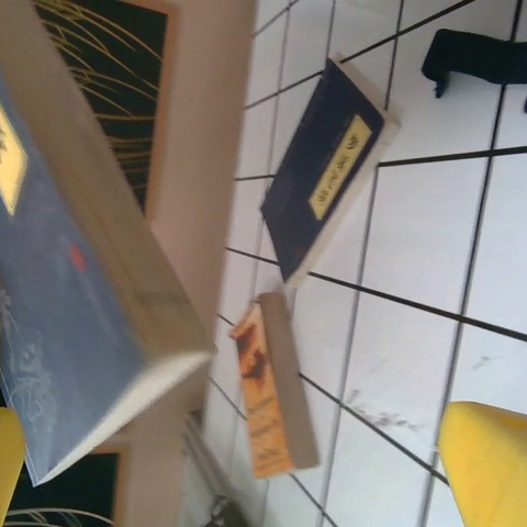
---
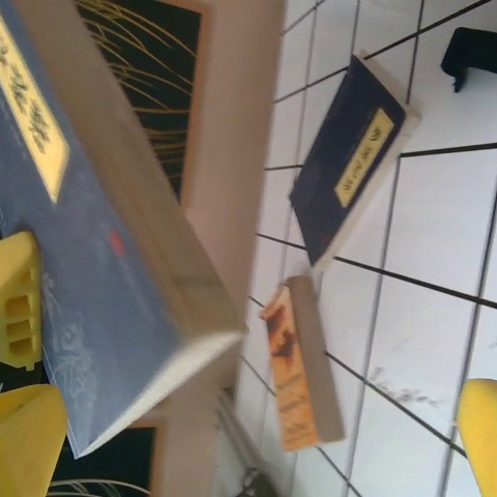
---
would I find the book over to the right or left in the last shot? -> Right.
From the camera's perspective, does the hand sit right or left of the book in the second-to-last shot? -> Left.
